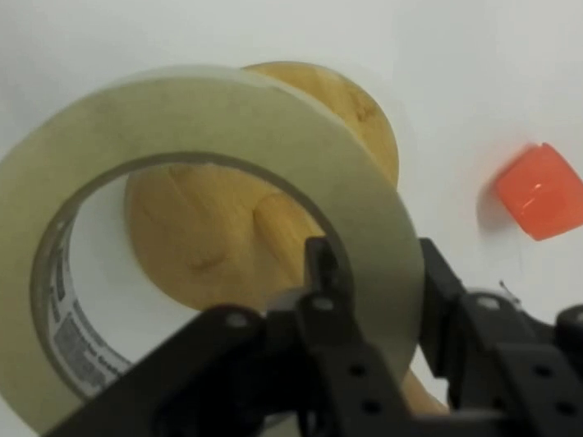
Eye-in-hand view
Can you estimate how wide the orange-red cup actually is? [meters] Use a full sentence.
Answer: Edge to edge, the orange-red cup spans 0.045 m.
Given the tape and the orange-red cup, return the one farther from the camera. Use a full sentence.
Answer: Between the tape and the orange-red cup, the more distant from the lens is the orange-red cup.
